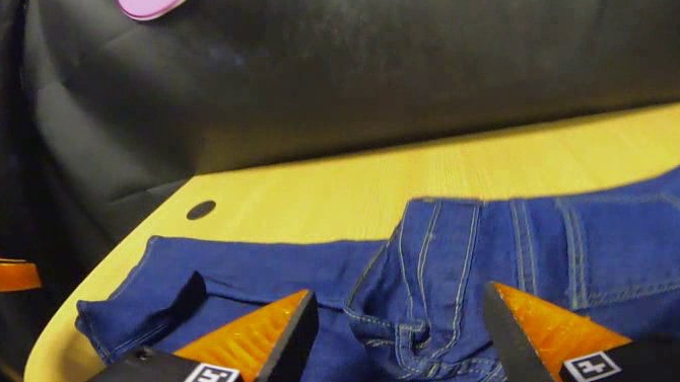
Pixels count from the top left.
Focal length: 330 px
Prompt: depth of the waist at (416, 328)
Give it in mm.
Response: 197 mm.

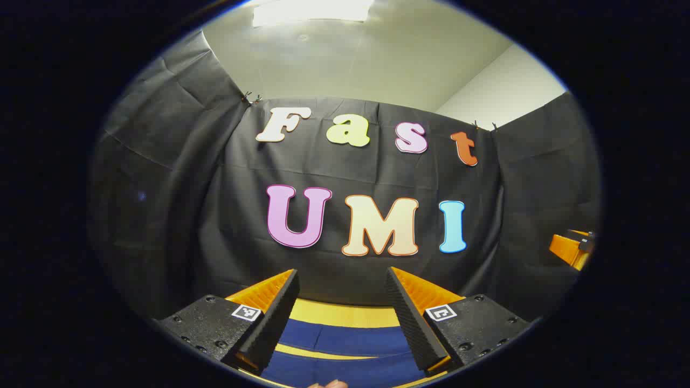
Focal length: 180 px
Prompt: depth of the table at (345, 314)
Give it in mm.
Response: 606 mm.

